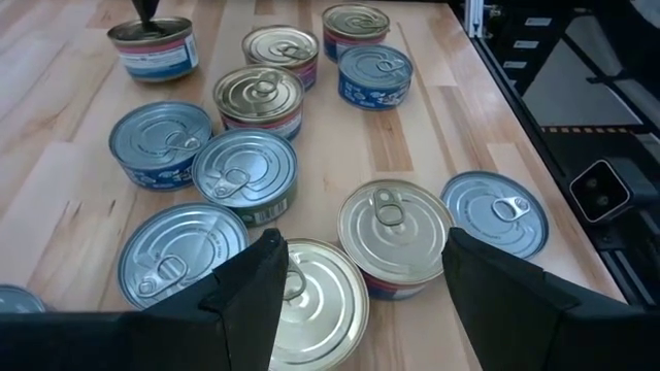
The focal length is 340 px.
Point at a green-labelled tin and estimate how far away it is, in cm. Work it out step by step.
Position in the image: (245, 163)
Endpoints: (208, 144), (293, 200)
Size in the image = √((293 − 208)² + (200 − 144)²) = 102 px
Physical size ≈ 8.7 cm
Distance from the camera = focal length × physical size / size in the image = 340 × 8.7 / 102 = 29.0 cm
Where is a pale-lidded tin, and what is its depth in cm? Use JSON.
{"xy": [191, 237], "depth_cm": 23.6}
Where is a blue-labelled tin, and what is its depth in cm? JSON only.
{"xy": [159, 135], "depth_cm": 29.3}
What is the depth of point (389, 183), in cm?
26.3
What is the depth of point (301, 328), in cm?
19.4
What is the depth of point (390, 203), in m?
0.253
